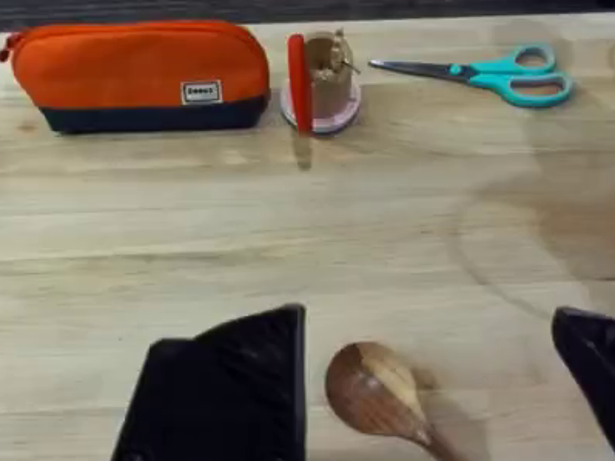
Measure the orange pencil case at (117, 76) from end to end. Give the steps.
Actual size ≈ 22.8 cm
Edges: (18, 79), (267, 73)
Size in pixels = √((267 - 18)² + (79 - 73)²) = 249 px
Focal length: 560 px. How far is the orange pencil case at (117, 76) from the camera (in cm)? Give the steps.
Distance = focal length · actual size / size in pixels = 560 · 22.8 / 249 = 51.3 cm
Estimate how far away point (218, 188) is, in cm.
54.2
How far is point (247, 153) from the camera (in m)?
0.557
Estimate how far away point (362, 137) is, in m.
0.564
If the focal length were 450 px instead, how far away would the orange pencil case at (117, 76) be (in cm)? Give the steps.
Distance = focal length · actual size / size in pixels = 450 · 22.8 / 249 = 41.2 cm
